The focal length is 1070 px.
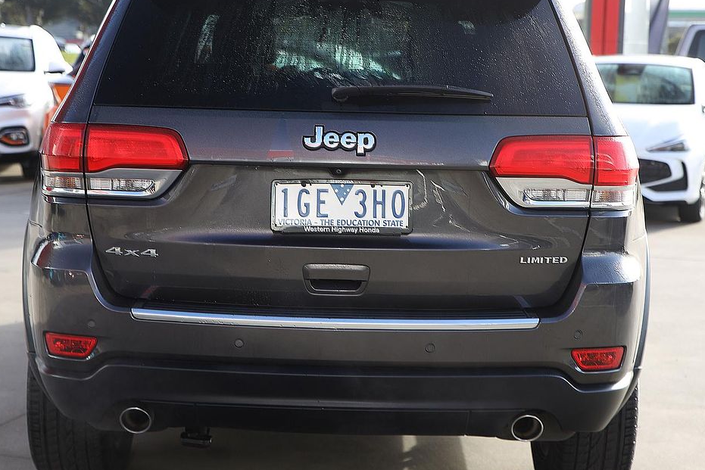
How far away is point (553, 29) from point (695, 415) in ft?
7.16

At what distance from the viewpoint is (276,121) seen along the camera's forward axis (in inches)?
106

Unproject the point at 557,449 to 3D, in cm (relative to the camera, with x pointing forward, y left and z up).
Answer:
(339, -64, -67)

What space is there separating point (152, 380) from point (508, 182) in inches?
40.9

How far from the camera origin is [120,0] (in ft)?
9.43

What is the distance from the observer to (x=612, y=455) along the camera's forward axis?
11.0 ft

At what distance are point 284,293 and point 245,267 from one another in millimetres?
120

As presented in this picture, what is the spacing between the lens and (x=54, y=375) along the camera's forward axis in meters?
2.84

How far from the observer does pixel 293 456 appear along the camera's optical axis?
12.3 ft

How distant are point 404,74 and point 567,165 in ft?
1.57

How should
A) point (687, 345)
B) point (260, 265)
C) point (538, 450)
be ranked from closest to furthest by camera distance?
point (260, 265), point (538, 450), point (687, 345)

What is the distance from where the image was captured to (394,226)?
2.74 meters

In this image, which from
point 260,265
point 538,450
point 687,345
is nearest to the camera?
point 260,265

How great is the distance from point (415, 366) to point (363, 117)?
64 cm

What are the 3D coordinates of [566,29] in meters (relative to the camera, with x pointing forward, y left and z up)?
(2.86, -0.57, 0.55)

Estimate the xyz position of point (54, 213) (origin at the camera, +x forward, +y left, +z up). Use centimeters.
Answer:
(281, 79, 6)

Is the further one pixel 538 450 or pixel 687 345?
pixel 687 345

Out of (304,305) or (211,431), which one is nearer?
(304,305)

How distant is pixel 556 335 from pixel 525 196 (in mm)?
363

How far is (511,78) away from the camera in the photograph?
2.77 m

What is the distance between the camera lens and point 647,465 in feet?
12.5

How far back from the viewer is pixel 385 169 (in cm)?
271
